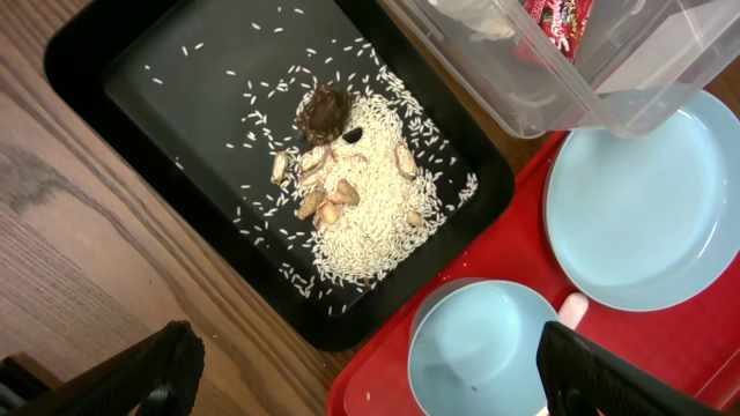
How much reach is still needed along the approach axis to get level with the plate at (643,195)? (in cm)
21.9 centimetres.
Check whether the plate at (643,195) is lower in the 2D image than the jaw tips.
No.
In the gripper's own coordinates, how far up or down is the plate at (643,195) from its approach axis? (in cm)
Down: 5.6 centimetres.
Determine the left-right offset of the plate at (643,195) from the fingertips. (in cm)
Right: 23.2 centimetres.
